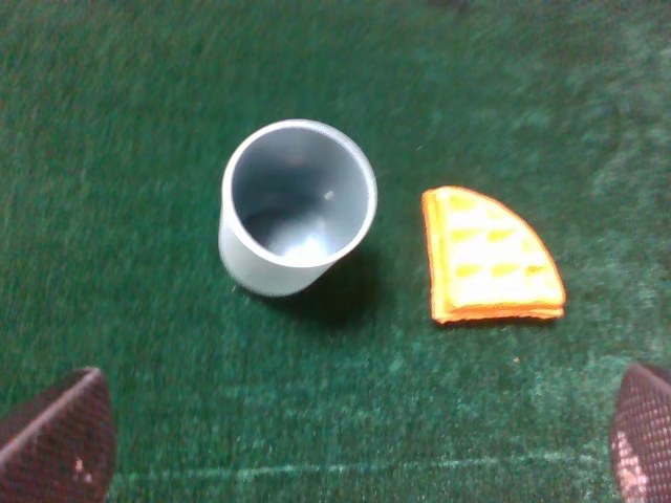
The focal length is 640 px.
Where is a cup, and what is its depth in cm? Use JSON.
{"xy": [299, 188], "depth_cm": 36.9}
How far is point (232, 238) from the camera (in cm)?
30.2
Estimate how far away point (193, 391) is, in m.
0.36
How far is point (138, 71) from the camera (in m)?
0.40
